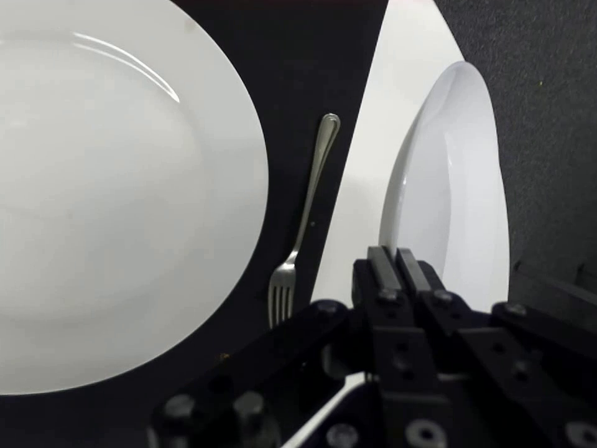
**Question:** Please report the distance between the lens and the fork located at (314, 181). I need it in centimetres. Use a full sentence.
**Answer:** The fork located at (314, 181) is at a depth of 33.9 centimetres.

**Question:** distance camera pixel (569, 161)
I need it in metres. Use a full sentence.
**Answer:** From the lens, pixel (569, 161) is about 1.905 metres away.

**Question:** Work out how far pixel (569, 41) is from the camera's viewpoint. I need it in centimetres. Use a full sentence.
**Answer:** Pixel (569, 41) has a depth from the camera of 161.7 centimetres.

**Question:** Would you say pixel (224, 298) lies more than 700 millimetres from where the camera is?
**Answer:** Nope

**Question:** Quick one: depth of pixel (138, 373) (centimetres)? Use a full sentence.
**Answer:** Relative to the camera, pixel (138, 373) sits at a depth of 31.7 centimetres.

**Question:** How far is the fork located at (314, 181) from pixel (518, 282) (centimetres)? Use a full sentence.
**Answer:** The distance separating the fork located at (314, 181) and pixel (518, 282) is roughly 205.4 centimetres.

